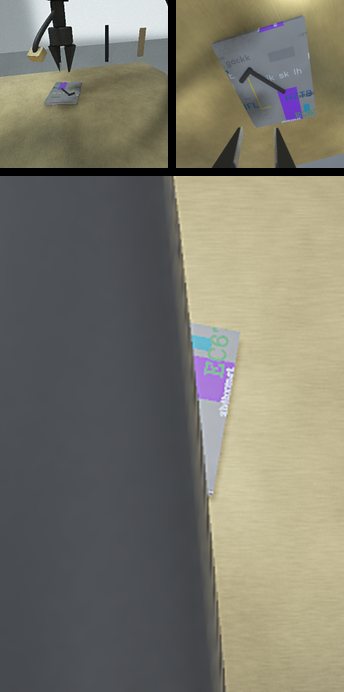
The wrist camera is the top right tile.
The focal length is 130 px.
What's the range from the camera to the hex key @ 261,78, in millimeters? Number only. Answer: 191
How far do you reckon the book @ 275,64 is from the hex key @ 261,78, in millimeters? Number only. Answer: 28
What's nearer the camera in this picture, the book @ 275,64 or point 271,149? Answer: book @ 275,64
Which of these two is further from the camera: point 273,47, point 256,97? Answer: point 256,97
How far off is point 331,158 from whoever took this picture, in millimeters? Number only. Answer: 1595
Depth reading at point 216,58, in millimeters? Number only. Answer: 194
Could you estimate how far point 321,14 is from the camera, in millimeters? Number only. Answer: 155
